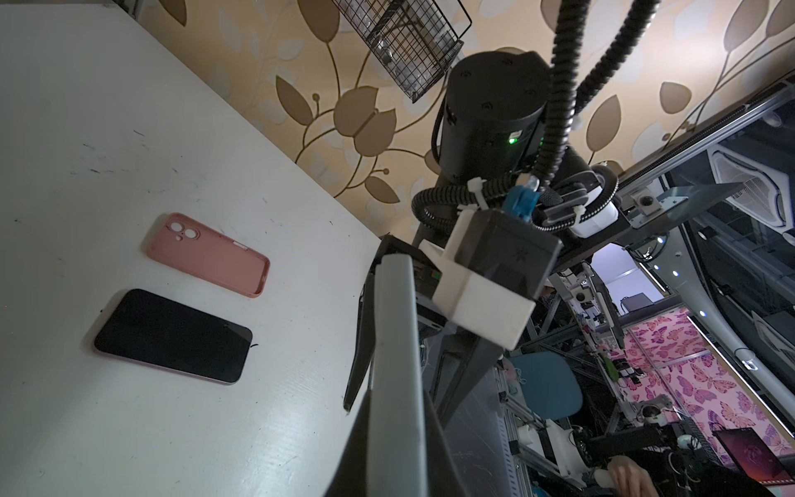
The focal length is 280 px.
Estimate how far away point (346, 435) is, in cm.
42.8
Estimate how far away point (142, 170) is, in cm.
40.0
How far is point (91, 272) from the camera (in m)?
0.304
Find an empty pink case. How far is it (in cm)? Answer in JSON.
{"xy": [211, 253], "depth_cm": 41.0}
